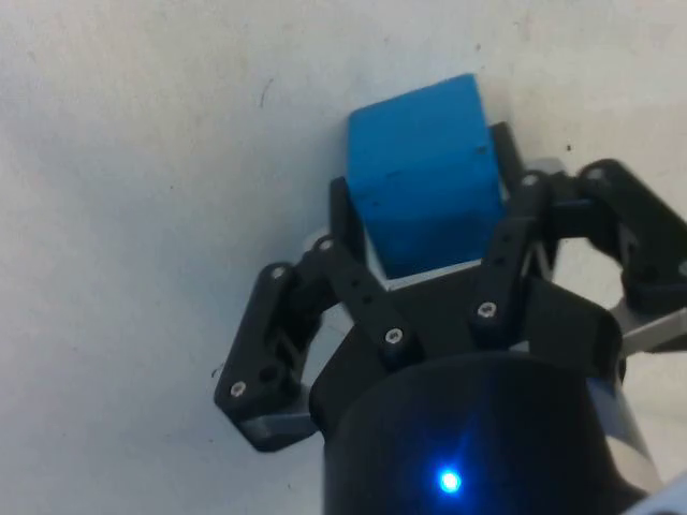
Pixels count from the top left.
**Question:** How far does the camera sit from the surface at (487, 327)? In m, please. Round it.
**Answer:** approx. 0.13 metres

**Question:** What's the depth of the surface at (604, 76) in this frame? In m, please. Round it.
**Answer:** approx. 0.25 metres

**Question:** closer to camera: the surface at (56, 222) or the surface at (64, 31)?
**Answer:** the surface at (64, 31)

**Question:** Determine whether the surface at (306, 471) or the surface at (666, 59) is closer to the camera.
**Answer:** the surface at (666, 59)

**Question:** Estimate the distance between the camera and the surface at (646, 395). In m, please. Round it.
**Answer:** approx. 0.37 metres

